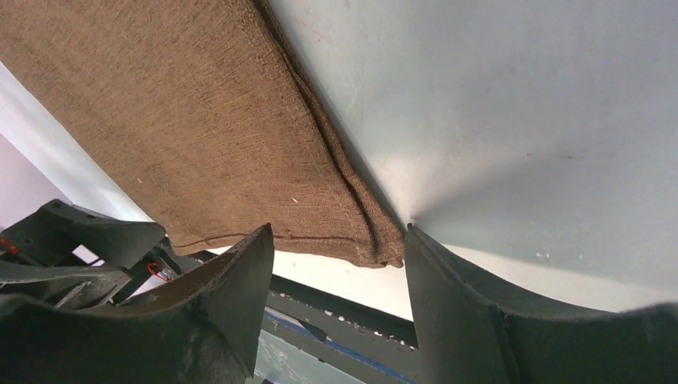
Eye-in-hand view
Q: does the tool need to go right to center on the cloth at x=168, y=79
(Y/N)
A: N
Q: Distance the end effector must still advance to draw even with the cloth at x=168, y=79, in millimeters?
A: About 65 millimeters along the axis.
